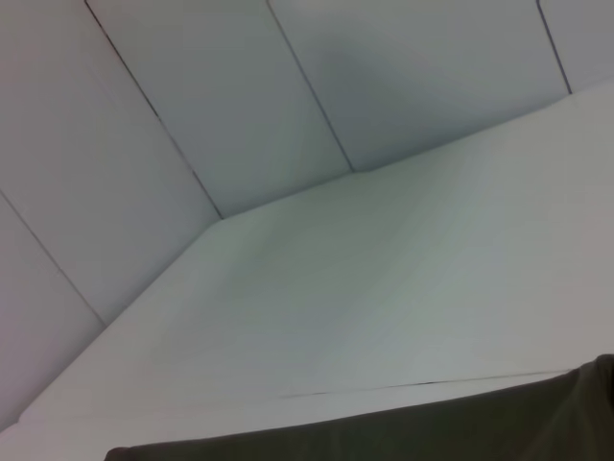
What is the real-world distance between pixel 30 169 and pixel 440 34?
73.2 cm

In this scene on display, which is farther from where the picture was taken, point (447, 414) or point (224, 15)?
point (224, 15)

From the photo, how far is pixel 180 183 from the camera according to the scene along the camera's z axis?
130.3 cm

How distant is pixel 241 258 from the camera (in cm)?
102.1

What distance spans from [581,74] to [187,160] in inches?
32.09

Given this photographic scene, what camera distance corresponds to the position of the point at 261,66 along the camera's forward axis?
3.637ft

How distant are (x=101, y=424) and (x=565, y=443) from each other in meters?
0.568

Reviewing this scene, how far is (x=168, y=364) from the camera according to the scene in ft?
2.582

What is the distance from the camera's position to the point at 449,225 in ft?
2.370

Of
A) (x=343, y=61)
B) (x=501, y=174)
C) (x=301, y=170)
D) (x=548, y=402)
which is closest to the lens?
(x=548, y=402)

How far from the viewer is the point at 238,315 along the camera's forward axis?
808mm

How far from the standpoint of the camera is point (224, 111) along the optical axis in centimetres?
120.1

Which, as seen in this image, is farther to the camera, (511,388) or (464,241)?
(464,241)

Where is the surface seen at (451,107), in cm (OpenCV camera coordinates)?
(23.5, -21.3, 98.5)

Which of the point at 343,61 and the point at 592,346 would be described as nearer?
the point at 592,346

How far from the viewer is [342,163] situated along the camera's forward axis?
1.138m

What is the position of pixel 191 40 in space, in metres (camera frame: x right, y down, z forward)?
(-0.237, -0.378, 1.149)

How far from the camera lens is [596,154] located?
0.691 meters

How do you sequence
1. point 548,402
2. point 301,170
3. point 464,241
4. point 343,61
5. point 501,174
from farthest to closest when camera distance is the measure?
point 301,170, point 343,61, point 501,174, point 464,241, point 548,402

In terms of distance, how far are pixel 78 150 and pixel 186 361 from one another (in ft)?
1.804

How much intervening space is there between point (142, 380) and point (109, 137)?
1.903ft

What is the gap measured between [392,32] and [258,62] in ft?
0.901

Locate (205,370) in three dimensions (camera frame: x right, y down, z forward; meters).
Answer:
(-0.130, 0.167, 0.711)
